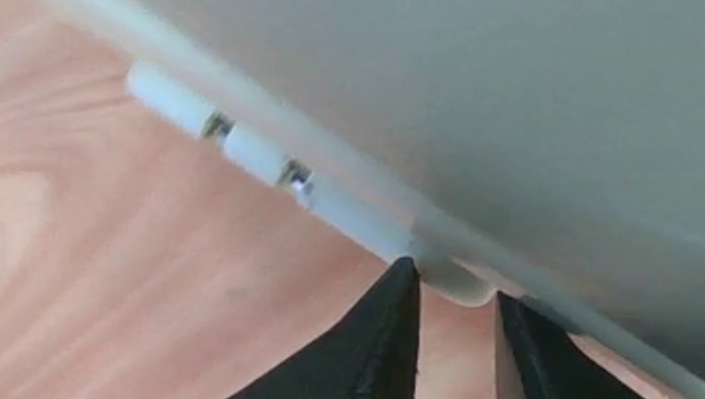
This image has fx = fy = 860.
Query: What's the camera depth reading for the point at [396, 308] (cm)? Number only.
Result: 12.7
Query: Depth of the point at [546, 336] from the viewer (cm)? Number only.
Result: 11.4
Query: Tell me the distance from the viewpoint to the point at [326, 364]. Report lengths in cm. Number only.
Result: 10.4
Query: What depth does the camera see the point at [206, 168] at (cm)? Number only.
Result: 25.0
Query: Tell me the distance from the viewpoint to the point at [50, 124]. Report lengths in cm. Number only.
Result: 25.6
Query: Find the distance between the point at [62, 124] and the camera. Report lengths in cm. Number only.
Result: 25.6
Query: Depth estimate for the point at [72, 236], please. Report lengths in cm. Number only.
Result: 25.5
